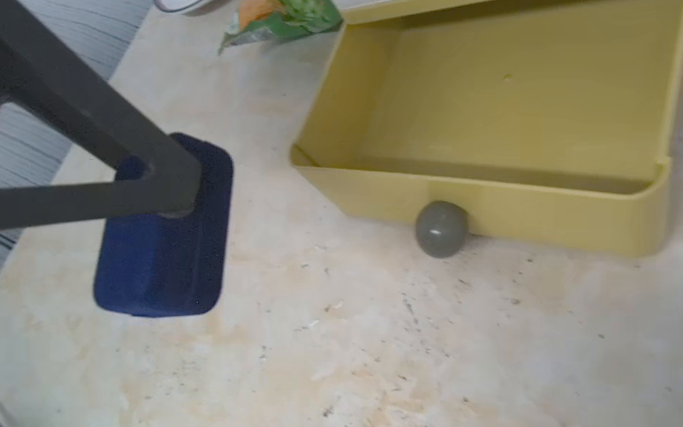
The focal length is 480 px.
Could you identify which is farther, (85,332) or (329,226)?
(85,332)

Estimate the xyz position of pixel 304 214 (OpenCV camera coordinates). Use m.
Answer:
(-0.026, 0.003, 0.351)

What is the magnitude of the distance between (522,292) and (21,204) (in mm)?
214

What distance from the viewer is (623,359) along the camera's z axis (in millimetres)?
204

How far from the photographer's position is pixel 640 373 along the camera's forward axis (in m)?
0.198

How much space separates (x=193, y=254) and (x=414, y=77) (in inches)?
9.41

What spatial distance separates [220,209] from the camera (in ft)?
0.512

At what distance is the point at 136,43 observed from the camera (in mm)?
634

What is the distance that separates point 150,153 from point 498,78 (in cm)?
23.6

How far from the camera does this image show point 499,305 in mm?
245

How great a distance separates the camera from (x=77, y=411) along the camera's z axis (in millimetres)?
394

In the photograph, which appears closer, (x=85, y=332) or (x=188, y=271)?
(x=188, y=271)

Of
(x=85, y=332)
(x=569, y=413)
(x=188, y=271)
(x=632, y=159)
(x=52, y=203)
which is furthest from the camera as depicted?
(x=85, y=332)

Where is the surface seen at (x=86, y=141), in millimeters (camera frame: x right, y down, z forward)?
(-69, -17, 136)

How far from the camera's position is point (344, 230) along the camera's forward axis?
1.064 ft

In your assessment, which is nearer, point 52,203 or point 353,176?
point 52,203

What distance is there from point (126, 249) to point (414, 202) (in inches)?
6.05

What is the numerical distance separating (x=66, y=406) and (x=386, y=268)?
0.303 m

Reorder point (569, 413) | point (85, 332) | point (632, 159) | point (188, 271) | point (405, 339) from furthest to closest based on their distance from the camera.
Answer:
point (85, 332)
point (405, 339)
point (632, 159)
point (569, 413)
point (188, 271)

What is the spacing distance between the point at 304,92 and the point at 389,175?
185 mm

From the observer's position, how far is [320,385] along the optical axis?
0.283m

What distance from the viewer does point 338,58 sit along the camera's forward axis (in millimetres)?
314

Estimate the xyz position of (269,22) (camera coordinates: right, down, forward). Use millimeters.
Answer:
(-59, -149, 420)
